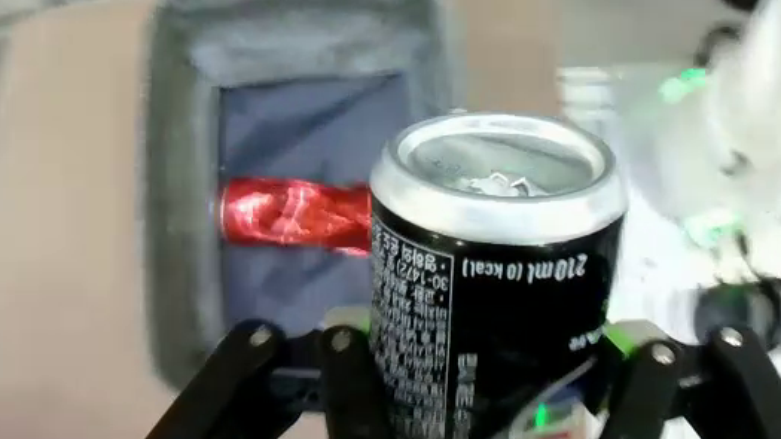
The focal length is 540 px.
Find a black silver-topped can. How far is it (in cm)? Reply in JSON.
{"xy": [500, 207], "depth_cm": 8.5}
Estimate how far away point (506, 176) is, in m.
0.105
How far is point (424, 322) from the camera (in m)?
0.091
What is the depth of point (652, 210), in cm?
54.3
